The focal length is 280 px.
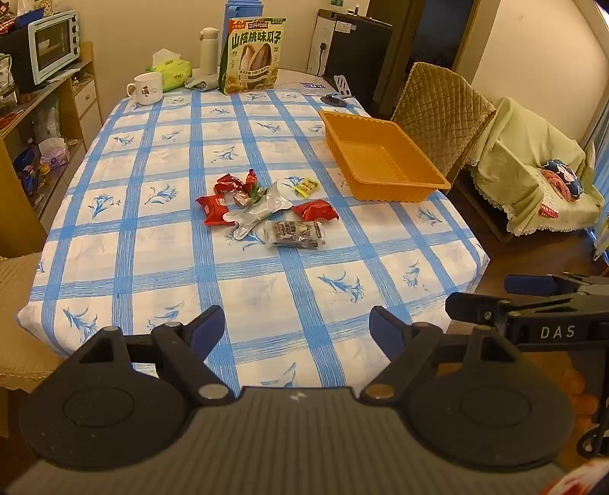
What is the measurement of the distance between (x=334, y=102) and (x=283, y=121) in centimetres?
26.4

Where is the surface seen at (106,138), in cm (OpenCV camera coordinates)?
(-46.2, -24.7, 54.3)

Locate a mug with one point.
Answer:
(147, 87)

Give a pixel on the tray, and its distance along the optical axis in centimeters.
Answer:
(381, 159), 63.7 centimeters

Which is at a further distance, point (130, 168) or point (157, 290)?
point (130, 168)

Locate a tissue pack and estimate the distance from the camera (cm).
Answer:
(169, 70), 72.2 cm

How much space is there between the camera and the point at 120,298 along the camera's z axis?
31.0cm

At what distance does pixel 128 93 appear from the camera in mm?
633

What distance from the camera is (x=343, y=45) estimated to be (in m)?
1.070

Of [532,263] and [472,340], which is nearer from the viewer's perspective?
[472,340]

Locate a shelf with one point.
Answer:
(49, 126)

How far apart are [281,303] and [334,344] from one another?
83 mm

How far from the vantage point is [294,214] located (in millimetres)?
459

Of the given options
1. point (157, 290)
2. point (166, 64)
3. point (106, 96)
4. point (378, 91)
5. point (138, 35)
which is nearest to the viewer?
point (157, 290)

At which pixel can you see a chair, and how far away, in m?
(442, 110), 0.938 m

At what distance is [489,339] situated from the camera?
0.073 metres

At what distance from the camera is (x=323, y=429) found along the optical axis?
1.90 inches

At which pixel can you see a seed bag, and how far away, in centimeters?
(254, 58), 71.9 centimeters

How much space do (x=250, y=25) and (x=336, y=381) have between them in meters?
0.854

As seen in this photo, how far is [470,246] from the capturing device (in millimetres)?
488

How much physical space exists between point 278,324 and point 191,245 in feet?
0.548

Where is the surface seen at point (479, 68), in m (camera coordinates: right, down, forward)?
(1.362, -1.290, 1.503)

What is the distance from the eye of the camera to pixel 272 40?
27.72 inches
